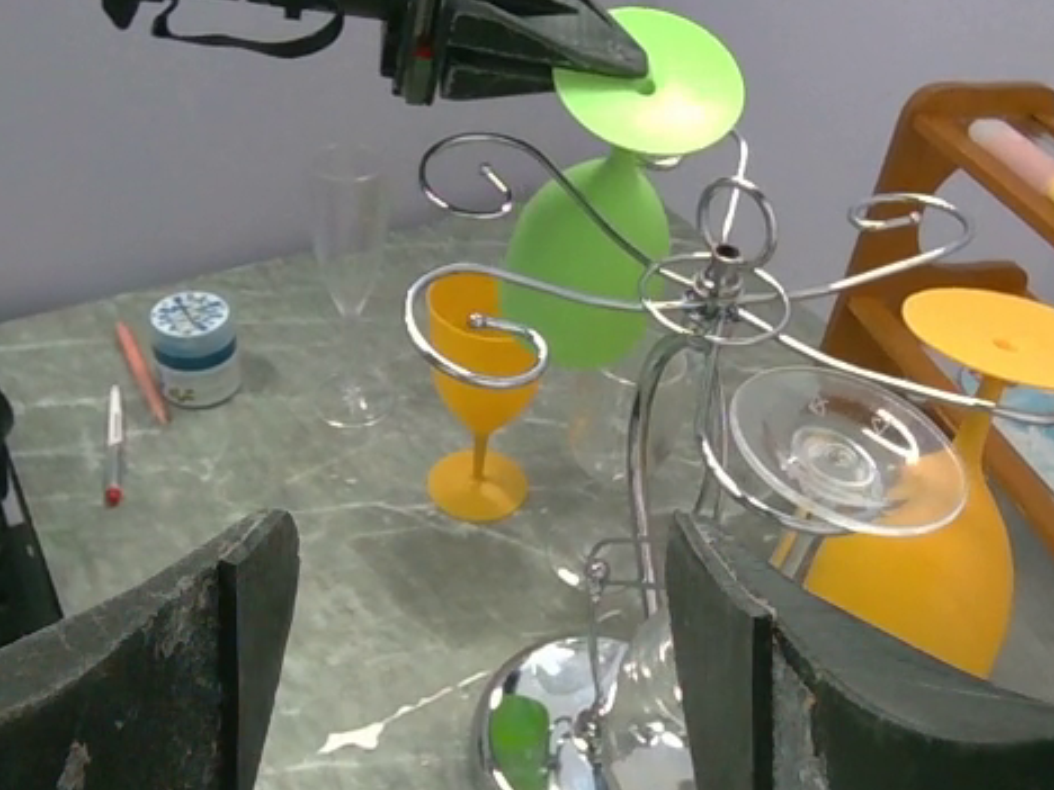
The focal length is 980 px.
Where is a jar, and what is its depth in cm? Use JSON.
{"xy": [194, 345], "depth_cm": 74.0}
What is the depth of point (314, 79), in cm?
88.4
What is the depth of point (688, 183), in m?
1.07
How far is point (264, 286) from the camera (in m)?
0.91
